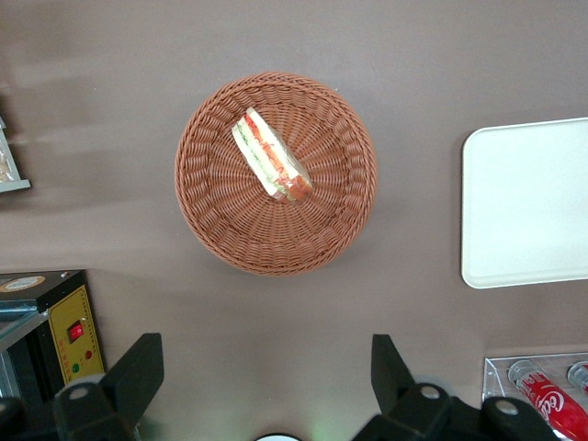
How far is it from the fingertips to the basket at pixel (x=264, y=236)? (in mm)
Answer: 418 millimeters
